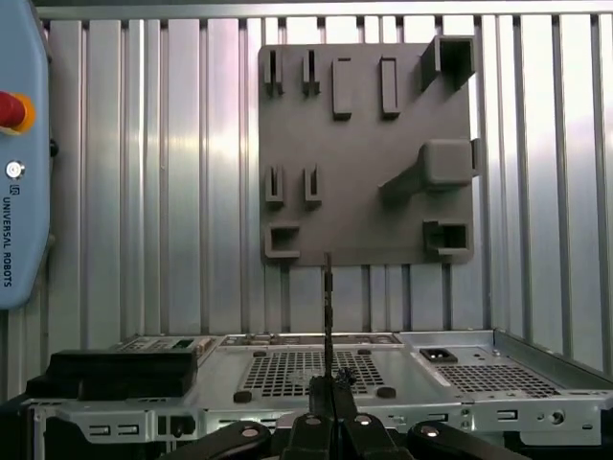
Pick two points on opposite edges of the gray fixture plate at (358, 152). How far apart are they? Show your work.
Physical span ≈ 21.5 cm
Opposite edges: (363, 44), (367, 263)
Span in pixels = √((367 − 363)² + (263 − 44)²) = 219 px
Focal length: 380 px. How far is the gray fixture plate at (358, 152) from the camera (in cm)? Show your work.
Depth = focal length × physical span / span in pixels = 380 × 21.5 / 219 = 37.3 cm
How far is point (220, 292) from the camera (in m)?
0.369
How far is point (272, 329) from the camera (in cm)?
36.9
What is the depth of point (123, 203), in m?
0.371
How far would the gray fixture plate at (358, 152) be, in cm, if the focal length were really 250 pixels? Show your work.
Depth = focal length × physical span / span in pixels = 250 × 21.5 / 219 = 24.5 cm
